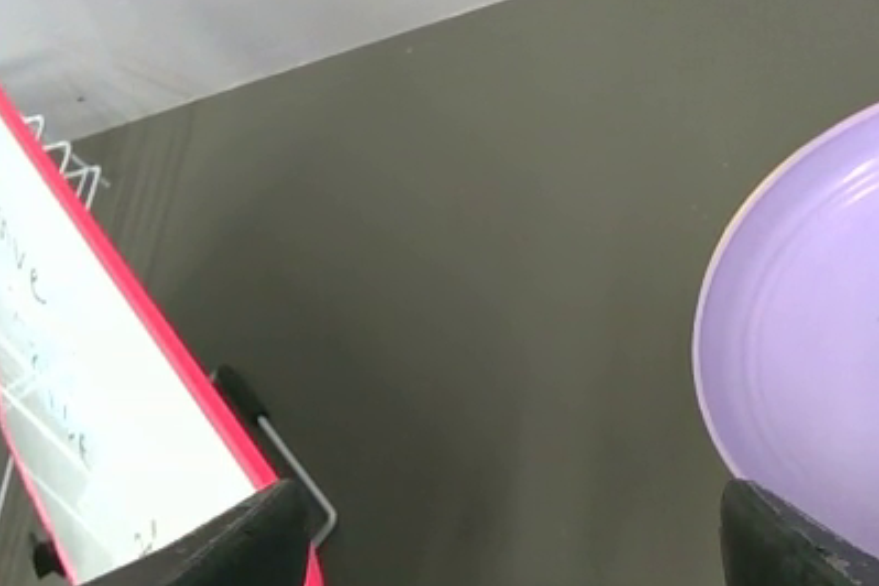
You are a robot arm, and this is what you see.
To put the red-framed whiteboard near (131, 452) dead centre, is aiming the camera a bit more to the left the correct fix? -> yes
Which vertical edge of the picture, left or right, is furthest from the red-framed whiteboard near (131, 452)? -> right
